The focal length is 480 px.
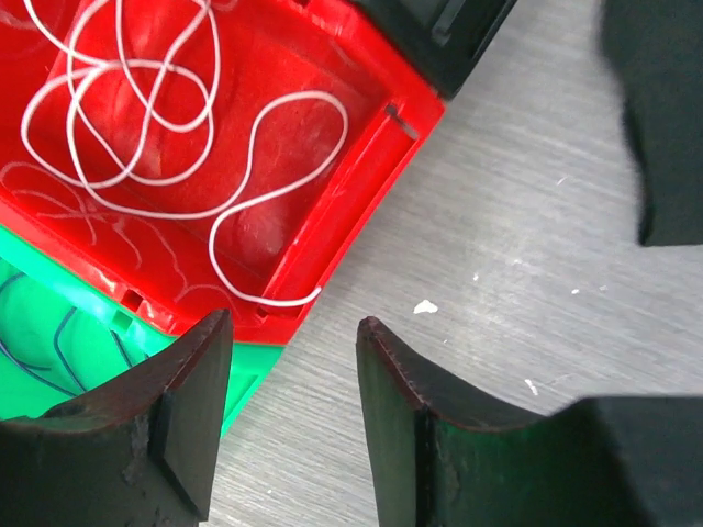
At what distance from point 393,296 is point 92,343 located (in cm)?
16.4

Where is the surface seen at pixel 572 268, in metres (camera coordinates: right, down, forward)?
(0.101, 0.002, 0.229)

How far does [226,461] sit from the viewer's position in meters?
0.260

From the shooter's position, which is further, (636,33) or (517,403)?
(517,403)

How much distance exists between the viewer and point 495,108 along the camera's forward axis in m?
0.216

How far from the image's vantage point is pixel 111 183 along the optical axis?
8.55 inches

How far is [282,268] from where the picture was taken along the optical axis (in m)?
0.188

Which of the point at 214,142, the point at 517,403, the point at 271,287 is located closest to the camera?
the point at 271,287

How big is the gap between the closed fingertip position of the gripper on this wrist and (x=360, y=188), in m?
0.063

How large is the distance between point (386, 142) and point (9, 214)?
0.137 metres

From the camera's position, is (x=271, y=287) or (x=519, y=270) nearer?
(x=271, y=287)

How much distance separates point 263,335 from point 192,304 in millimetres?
34

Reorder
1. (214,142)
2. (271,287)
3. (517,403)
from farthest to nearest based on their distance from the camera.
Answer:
(517,403) → (214,142) → (271,287)

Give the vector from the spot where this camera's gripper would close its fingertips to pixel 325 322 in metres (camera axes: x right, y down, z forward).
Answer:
(0.005, 0.010, 0.093)

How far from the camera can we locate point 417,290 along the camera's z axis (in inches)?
9.25

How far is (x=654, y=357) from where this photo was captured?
0.235 meters

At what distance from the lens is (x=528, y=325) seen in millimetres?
235

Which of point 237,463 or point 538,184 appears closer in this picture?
point 538,184

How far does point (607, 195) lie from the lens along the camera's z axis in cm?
22.2

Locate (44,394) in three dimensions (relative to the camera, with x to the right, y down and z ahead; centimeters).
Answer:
(-16.8, 7.2, 24.2)

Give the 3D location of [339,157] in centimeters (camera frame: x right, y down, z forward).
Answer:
(-0.6, -4.8, 21.8)

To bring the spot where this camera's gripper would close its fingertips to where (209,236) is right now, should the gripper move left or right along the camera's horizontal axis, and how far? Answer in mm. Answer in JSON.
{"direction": "left", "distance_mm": 51}

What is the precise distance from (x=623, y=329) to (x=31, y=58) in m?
0.300

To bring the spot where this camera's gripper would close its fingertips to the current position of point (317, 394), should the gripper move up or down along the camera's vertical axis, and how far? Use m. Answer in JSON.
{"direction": "down", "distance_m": 0.049}

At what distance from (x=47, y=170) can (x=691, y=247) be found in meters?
0.283

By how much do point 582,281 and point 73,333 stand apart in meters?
0.261

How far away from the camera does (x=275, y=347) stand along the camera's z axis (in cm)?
20.1
